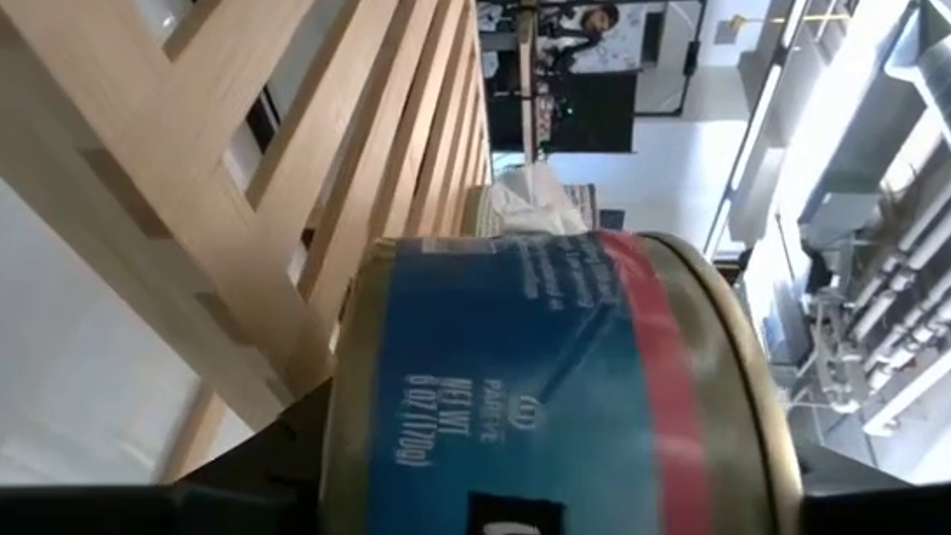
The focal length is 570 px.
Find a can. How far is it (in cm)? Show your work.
Position in the image: (559, 446)
Edge pixels: (331, 408), (779, 408)
Span in the image = 779 − 331 = 448 px
Real span ≈ 4.8 cm
Depth = focal length × real span / span in the image = 570 × 4.8 / 448 = 6.1 cm
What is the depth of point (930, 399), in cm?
219.0
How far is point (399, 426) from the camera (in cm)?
6.1
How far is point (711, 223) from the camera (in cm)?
284.5
